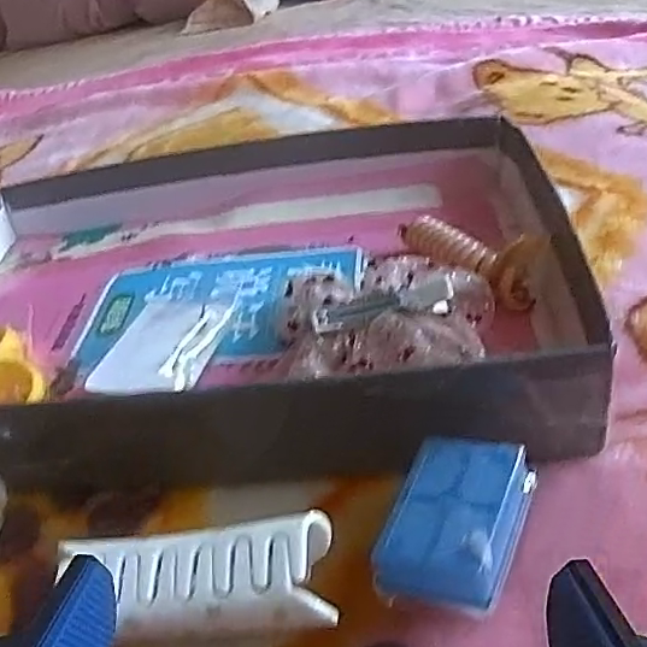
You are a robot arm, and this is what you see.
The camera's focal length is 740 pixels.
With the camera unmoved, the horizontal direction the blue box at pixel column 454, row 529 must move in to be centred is left.
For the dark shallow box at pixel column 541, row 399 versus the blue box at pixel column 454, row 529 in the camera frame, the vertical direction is up.
